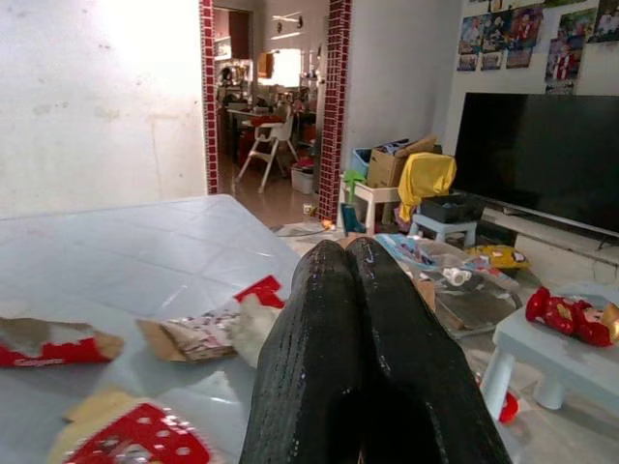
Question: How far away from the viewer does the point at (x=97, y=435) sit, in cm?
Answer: ~28.3 cm

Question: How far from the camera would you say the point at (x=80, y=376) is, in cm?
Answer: ~36.3 cm

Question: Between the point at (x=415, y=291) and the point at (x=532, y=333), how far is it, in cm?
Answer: ~98.8 cm

